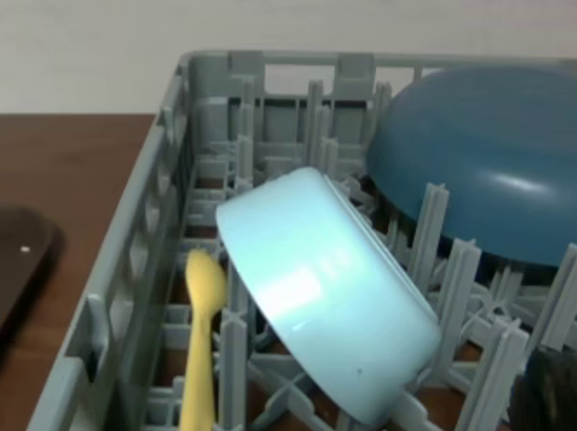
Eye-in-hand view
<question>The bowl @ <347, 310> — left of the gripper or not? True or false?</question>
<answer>false</answer>
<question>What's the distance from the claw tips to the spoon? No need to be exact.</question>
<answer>That's about 23 centimeters.</answer>
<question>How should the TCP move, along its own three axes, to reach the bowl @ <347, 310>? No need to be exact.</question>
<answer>Shift 4 centimeters to the right, 5 centimeters down and 10 centimeters forward.</answer>
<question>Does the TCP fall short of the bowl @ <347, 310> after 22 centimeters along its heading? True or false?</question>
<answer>false</answer>
